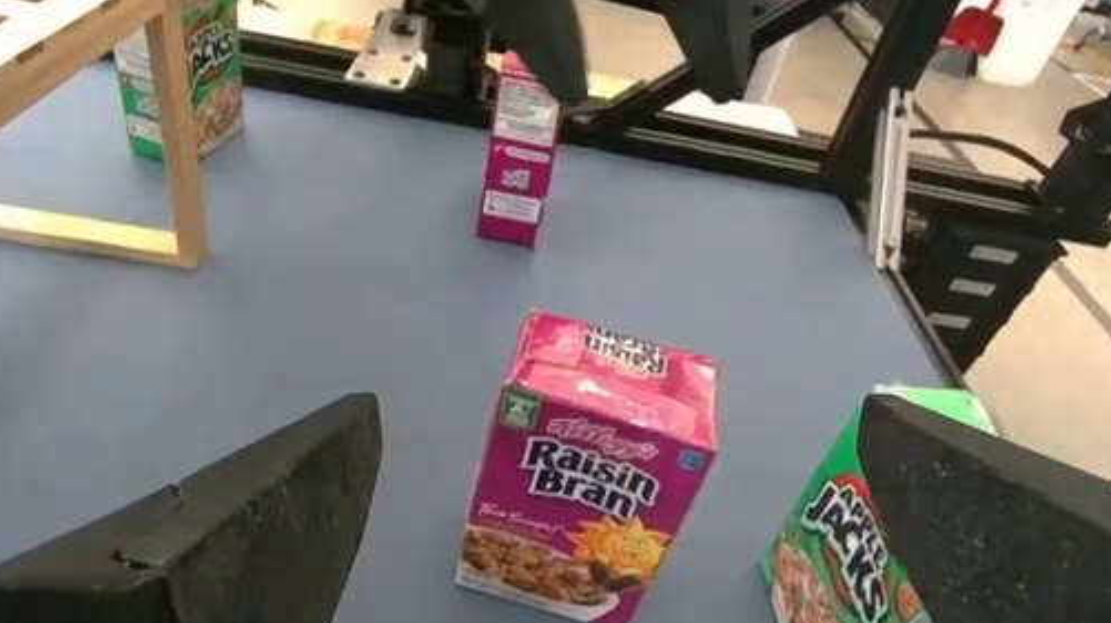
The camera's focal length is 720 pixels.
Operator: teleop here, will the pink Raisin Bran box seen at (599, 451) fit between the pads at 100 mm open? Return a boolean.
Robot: True
